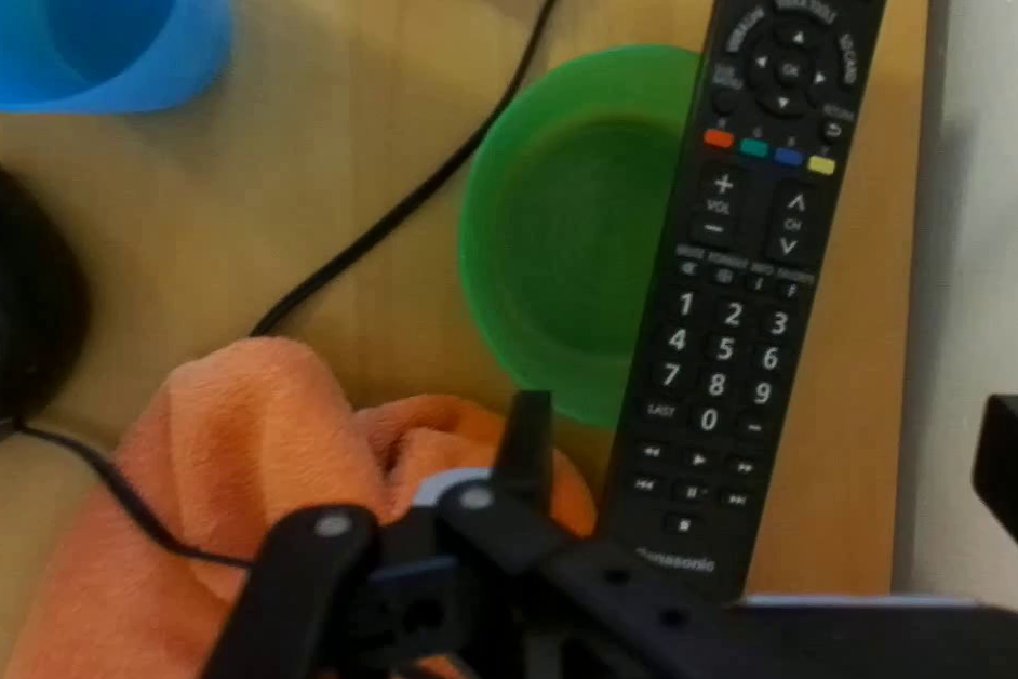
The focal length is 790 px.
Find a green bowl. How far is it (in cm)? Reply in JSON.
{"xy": [589, 208], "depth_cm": 28.9}
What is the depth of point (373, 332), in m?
0.28
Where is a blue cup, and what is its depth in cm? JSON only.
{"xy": [69, 14], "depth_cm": 24.2}
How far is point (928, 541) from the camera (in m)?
0.35
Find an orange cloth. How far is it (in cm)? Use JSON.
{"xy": [243, 490], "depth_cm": 24.2}
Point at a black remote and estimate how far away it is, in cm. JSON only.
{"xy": [771, 230], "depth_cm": 23.0}
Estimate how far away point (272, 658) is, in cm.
8.4
